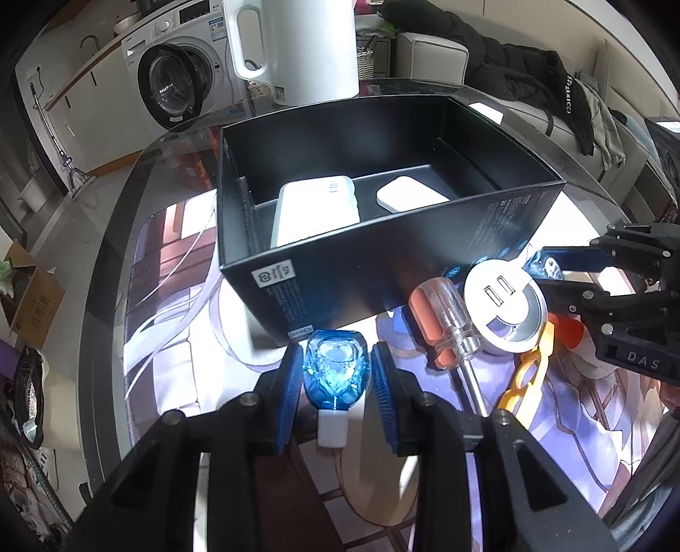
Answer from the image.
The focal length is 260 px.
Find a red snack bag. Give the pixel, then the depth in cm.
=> not visible
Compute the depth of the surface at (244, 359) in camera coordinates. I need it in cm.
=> approx. 13.0 cm
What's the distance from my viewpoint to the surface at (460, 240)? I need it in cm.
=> approx. 10.4 cm
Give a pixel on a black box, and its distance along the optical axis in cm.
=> (374, 263), 9.5 cm
